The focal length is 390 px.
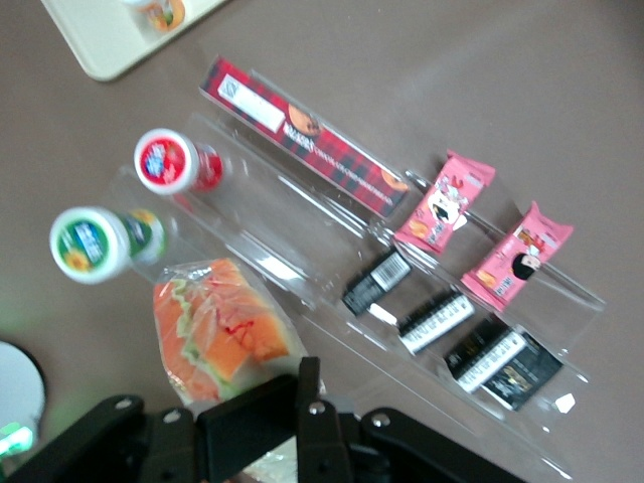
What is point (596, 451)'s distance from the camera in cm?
50.0

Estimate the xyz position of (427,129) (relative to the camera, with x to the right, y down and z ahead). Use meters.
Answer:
(0.127, -0.142, 0.488)

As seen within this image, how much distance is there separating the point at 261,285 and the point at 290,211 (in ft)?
0.978

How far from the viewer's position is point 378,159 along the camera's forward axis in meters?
0.495

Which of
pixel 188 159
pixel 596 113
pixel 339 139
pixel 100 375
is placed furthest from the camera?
pixel 100 375

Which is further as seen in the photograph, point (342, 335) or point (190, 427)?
point (342, 335)

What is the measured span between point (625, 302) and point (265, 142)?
49.9 centimetres

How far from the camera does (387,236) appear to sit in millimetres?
491

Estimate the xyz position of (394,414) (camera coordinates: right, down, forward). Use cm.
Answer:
(1.8, 4.6, 10.3)

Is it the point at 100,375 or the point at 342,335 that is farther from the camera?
the point at 100,375

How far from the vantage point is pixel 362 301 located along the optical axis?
1.205ft

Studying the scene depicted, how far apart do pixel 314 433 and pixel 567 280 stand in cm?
49.8

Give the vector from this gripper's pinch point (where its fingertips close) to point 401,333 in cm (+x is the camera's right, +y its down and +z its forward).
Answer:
(8.3, 3.5, 22.0)

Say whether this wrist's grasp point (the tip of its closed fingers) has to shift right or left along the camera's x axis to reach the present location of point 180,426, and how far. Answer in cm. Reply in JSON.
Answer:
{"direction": "left", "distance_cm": 2.8}

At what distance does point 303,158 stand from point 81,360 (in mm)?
447

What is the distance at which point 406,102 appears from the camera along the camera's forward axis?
48.8cm

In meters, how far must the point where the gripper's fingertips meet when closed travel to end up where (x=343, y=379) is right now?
0.388

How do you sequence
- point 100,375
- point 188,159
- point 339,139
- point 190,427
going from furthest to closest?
point 100,375 → point 339,139 → point 188,159 → point 190,427

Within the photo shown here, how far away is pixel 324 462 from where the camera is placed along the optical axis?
0.079 meters

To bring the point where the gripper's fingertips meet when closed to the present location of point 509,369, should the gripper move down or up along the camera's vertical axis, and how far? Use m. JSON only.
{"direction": "down", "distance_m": 0.074}

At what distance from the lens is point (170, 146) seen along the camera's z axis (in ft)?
1.128

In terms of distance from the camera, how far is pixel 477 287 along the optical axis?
1.459 feet

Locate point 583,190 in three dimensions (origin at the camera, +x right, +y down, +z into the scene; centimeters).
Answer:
(31.9, -6.4, 47.8)

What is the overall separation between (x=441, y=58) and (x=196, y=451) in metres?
0.508

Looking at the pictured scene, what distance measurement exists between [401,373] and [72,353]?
46.7cm

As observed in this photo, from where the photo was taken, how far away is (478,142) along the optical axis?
484 mm

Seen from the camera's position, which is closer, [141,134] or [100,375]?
[141,134]
